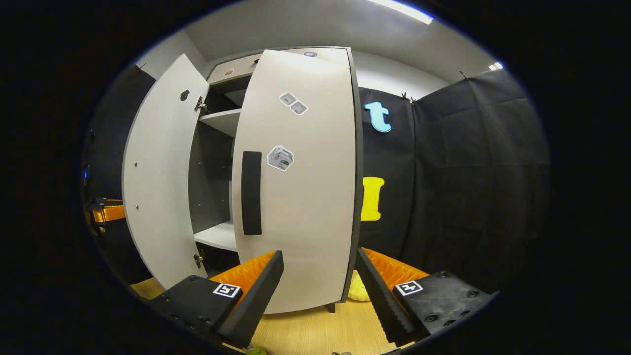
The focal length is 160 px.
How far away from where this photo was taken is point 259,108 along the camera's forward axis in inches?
12.16

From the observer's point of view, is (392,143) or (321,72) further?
(392,143)

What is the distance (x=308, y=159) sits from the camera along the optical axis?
322 mm

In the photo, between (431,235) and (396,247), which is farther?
(396,247)

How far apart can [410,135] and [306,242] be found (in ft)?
3.456

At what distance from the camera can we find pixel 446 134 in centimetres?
66.7

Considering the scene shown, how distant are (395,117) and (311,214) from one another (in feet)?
3.335

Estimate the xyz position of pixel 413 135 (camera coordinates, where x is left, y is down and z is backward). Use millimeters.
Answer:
(-693, -371, -928)

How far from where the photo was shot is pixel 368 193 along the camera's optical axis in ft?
3.011

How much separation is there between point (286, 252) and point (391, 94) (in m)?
1.288

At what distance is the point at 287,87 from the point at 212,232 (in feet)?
1.822

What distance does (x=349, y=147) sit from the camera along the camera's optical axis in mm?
328

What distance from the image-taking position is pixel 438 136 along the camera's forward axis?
0.736 m

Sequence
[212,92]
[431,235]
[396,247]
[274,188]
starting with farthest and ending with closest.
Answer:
[396,247] > [431,235] > [212,92] > [274,188]

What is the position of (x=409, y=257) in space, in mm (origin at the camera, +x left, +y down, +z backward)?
(-672, 618, -860)

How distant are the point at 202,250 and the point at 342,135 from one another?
607 millimetres

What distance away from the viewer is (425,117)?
2.690 feet

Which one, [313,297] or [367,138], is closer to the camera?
[313,297]

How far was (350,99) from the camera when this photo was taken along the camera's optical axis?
327 millimetres

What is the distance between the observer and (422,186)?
87.1 cm

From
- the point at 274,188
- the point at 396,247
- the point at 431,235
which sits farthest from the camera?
the point at 396,247

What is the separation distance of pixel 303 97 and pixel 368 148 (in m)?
0.687

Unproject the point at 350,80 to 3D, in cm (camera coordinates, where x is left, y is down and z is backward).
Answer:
(-8.9, -30.3, -32.6)
